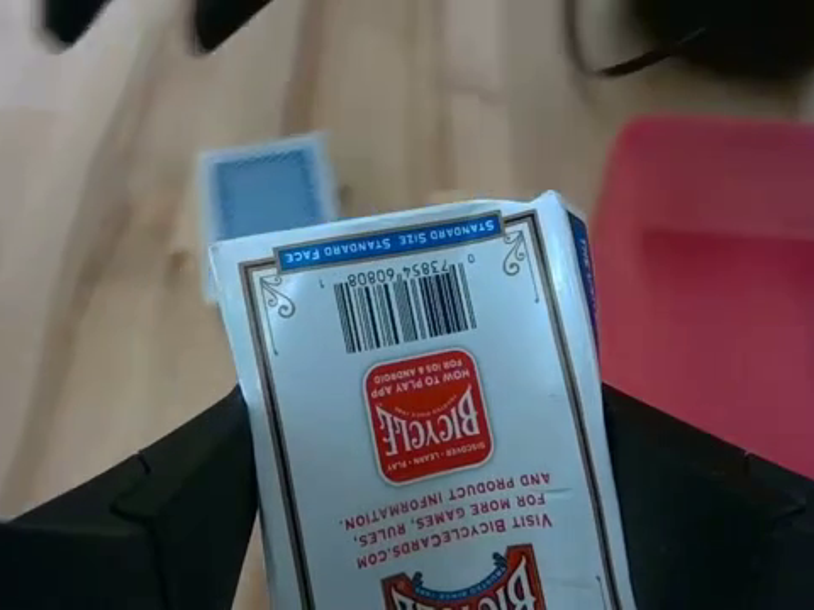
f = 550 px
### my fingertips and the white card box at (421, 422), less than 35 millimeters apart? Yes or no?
yes

